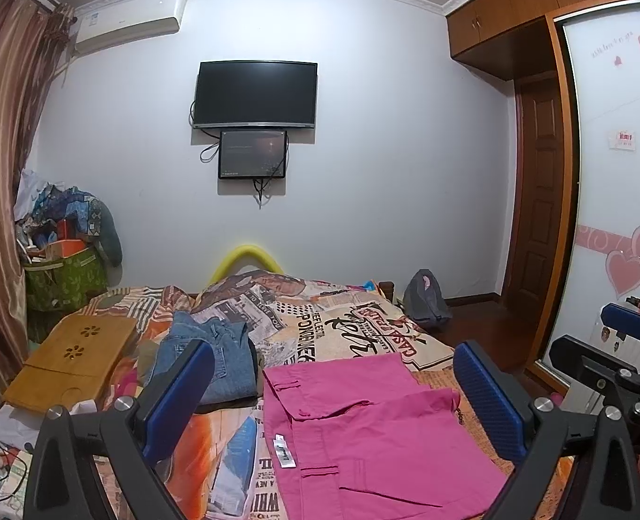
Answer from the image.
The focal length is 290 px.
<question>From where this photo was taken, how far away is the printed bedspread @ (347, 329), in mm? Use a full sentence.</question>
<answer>From the viewpoint of this photo, the printed bedspread @ (347, 329) is 726 mm away.</answer>
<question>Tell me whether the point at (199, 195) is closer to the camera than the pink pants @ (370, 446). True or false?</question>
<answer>false</answer>
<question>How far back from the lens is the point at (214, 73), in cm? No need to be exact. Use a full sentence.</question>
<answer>Along the camera's viewing axis, the point at (214, 73) is 140 cm out.</answer>
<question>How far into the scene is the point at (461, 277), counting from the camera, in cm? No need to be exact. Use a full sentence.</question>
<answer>The estimated depth of the point at (461, 277) from the camera is 220 cm.</answer>
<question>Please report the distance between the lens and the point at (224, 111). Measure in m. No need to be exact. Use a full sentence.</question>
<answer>From the viewpoint of this photo, the point at (224, 111) is 1.48 m away.</answer>
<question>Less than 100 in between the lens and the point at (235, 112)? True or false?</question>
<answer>true</answer>
